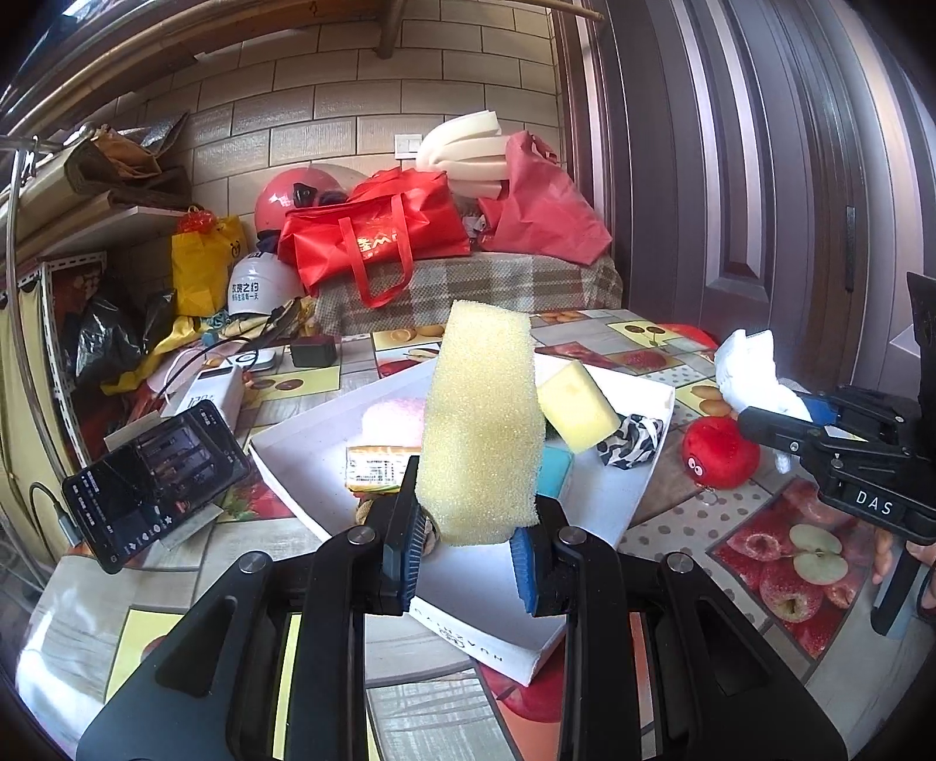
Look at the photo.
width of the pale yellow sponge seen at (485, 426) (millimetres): 27
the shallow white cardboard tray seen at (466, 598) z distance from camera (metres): 0.167
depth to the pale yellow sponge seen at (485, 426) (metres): 0.076
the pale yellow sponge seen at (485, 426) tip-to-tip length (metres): 0.062
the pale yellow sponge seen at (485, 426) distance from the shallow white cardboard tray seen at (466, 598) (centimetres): 13.9
